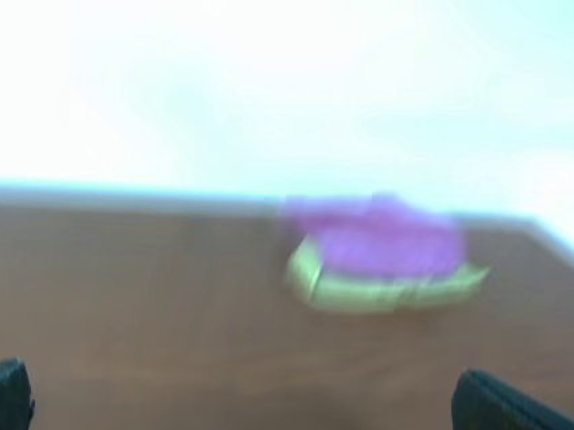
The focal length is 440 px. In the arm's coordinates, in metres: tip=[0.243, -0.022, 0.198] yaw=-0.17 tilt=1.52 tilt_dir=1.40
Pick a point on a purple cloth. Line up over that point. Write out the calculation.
Purple cloth: at (384, 240)
Going straight down, the gripper lands: below the picture
Error right in the picture ≈ 0.173 m
Error up in the picture ≈ 0.383 m
Picture right, in the arm's axes = (cos(yaw), sin(yaw)) = (cos(-0.17), sin(-0.17)) = (0.986, -0.169)
Picture up, in the arm's axes = (-sin(yaw), cos(yaw)) = (0.169, 0.986)
Move = error right × picture right + error up × picture up = 0.173 × (0.986, -0.169) + 0.383 × (0.169, 0.986) = (0.235, 0.348) m
Target = tip + move = (0.243, -0.022) + (0.235, 0.348) = (0.478, 0.326) m
Length of the move = √(0.235² + 0.348²) = 0.420 m
Lined up before moving (within 0.02 m)? 0.420 ≥ 0.02, so no
